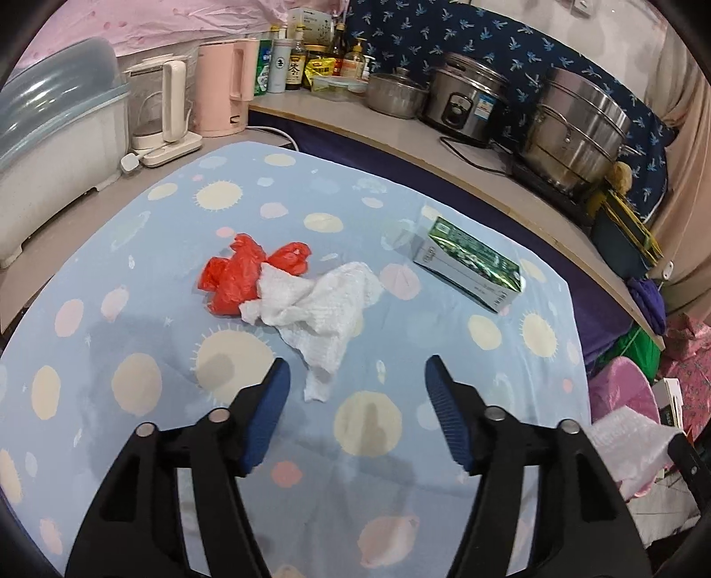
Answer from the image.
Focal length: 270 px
<question>If you measured from the camera, would pixel column 351, row 88 or pixel column 308, row 200 be closer? Use a full sentence.</question>
<answer>Depth-wise, of pixel column 351, row 88 and pixel column 308, row 200, the nearer is pixel column 308, row 200.</answer>
<question>distance camera pixel column 477, row 431
Use a full sentence.</question>
<answer>From the viewpoint of this photo, pixel column 477, row 431 is 6.8 cm away.</answer>
<question>Could you estimate how much farther pixel column 404, row 231 is from the camera than pixel column 244, row 256? Use a full sentence.</question>
<answer>Seen from the camera, pixel column 404, row 231 lies further off than pixel column 244, row 256 by about 13.2 cm.</answer>
<question>Which is at a greater distance from the camera, pixel column 413, row 457 or pixel column 443, row 322? Use a full sentence.</question>
<answer>Of pixel column 413, row 457 and pixel column 443, row 322, the more remote from the camera is pixel column 443, row 322.</answer>
<question>Tell me the distance between pixel column 413, row 457 and pixel column 244, row 256. Use a full sentence.</question>
<answer>The estimated distance from pixel column 244, row 256 to pixel column 413, row 457 is 20.5 cm.</answer>
<question>Give me the direct distance from pixel column 443, row 322 to pixel column 308, row 200. Use a full sentence.</question>
<answer>distance from pixel column 443, row 322 to pixel column 308, row 200 is roughly 22.5 cm</answer>
